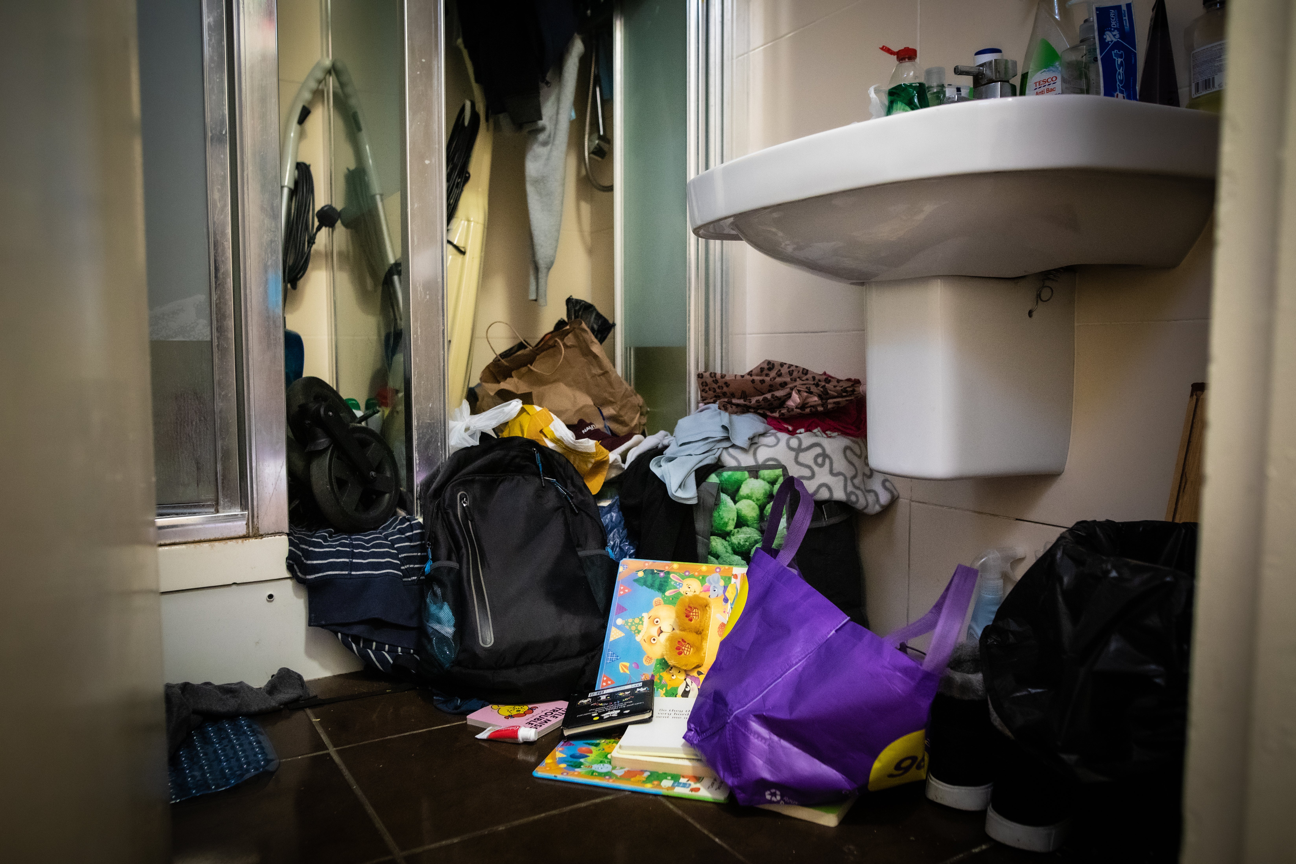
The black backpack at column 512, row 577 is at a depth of 185.4 cm.
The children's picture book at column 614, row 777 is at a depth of 149.7 cm.
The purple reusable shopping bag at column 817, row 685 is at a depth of 134.6 cm.
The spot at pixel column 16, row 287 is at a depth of 81.2 cm.
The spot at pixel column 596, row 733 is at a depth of 161.8 cm.
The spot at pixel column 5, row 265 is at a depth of 80.3 cm.
